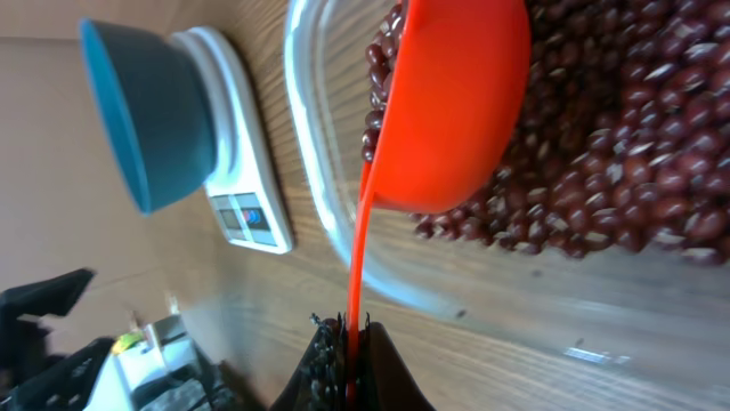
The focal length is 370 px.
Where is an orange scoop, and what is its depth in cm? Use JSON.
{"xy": [462, 66], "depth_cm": 8.9}
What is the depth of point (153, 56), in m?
0.276
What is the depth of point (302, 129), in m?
0.144
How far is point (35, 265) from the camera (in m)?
0.897
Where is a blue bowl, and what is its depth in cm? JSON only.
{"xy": [143, 74], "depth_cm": 26.5}
